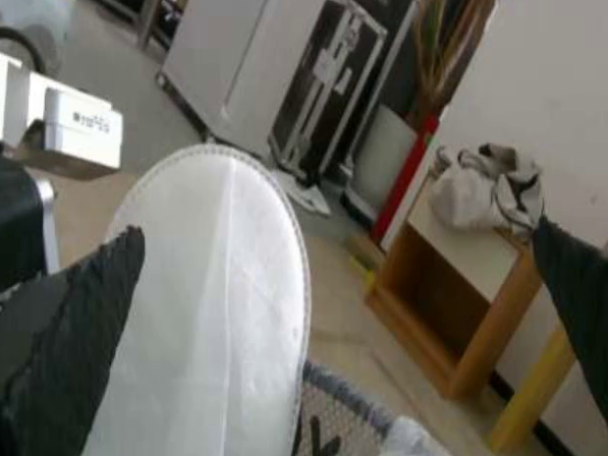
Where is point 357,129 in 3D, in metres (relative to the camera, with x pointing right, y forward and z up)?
(0.296, 2.664, 0.407)

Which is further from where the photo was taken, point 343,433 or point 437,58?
point 437,58

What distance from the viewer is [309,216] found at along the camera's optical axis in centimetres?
211.2

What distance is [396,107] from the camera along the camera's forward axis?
2727mm

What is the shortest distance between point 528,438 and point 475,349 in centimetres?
41.5

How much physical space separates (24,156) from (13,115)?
19 mm

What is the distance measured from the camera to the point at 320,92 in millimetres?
2384

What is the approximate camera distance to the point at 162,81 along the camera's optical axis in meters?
2.310

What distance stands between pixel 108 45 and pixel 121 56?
0.093m

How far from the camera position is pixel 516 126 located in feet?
6.578

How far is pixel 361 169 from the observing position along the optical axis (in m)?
2.615

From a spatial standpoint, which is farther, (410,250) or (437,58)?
(437,58)

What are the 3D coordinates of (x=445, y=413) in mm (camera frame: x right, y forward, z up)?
(421, 1409, -412)

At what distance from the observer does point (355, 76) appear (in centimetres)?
245.7

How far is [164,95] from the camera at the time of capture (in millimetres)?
2182

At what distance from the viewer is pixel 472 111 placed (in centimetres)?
214.2

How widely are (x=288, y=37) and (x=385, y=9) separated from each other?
32.85 inches

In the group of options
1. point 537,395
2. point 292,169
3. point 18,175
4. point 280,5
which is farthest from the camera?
point 292,169

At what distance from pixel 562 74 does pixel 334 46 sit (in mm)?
1012

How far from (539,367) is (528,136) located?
33.41 inches

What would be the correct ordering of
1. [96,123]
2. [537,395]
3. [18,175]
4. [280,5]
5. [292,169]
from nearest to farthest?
1. [18,175]
2. [96,123]
3. [537,395]
4. [280,5]
5. [292,169]

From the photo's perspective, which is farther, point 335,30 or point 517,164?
point 335,30

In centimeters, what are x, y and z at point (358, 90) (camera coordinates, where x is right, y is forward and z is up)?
(28.0, 247.8, 52.5)
